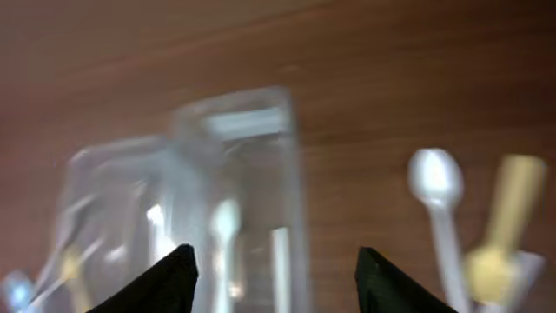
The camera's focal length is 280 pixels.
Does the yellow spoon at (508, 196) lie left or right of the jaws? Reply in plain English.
To grasp the yellow spoon at (508, 196), the jaws have to slide right.

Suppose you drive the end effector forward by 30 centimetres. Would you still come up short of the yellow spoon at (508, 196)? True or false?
False

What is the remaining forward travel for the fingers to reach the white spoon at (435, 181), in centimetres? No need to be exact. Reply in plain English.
The forward offset of the white spoon at (435, 181) from the gripper's fingertips along the gripper's axis is 20 centimetres.

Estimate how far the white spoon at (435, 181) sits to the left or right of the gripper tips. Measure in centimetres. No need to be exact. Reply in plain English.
To be in line with the white spoon at (435, 181), the fingertips should slide 18 centimetres to the right.

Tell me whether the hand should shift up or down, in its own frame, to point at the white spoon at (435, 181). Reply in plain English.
In the gripper's frame, pointing straight at the white spoon at (435, 181) requires the gripper to move down.

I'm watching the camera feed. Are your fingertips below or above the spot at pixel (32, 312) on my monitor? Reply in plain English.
The fingertips appear above the spot at pixel (32, 312) in the shot.

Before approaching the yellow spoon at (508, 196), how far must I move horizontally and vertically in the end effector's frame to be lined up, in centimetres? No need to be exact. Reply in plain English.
The alignment correction needed for the yellow spoon at (508, 196) in the gripper's frame is 24 centimetres to the right and 9 centimetres down.

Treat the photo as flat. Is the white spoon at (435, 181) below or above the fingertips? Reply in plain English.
In the photo, the white spoon at (435, 181) is above the fingertips.

